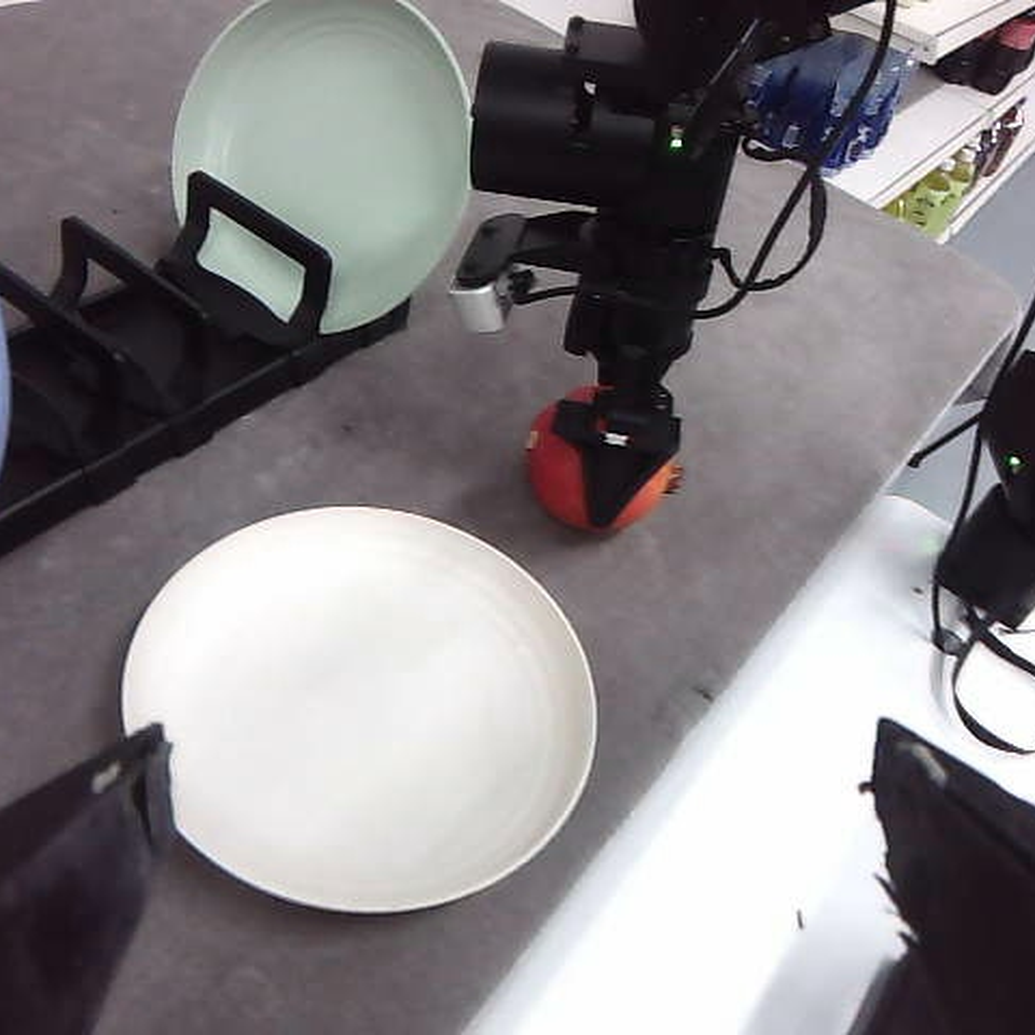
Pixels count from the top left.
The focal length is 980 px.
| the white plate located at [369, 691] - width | 20.1 cm |
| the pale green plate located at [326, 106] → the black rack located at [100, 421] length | 24.5 cm |
